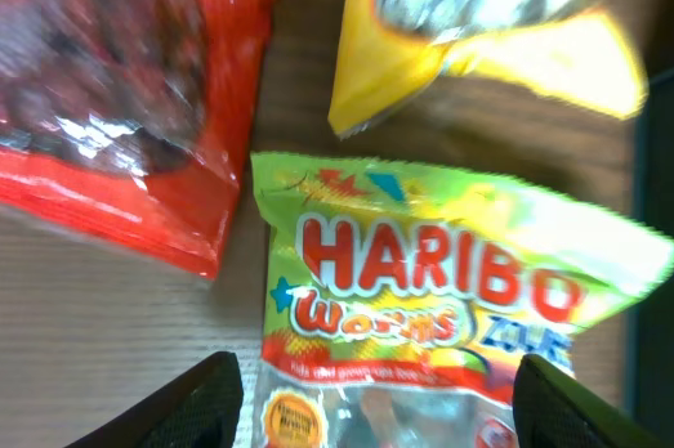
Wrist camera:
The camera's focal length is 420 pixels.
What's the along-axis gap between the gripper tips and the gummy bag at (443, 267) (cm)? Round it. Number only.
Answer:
5
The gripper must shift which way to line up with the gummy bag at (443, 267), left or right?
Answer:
right
